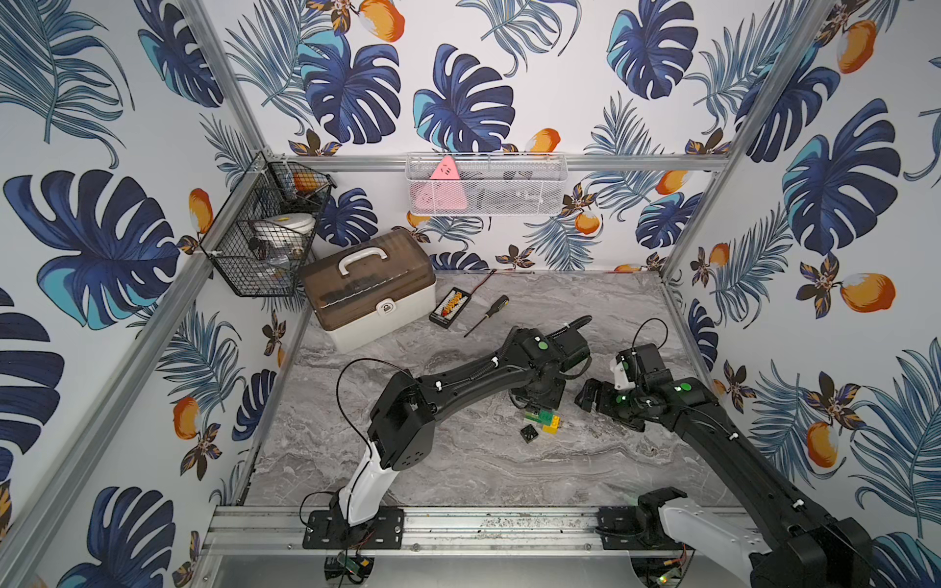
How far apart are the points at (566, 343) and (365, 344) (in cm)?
60.8
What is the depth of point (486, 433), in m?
0.892
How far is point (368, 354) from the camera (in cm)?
102.9
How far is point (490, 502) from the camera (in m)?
0.798
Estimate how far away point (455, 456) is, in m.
0.858
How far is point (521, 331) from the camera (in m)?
0.625
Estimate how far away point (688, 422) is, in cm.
53.2
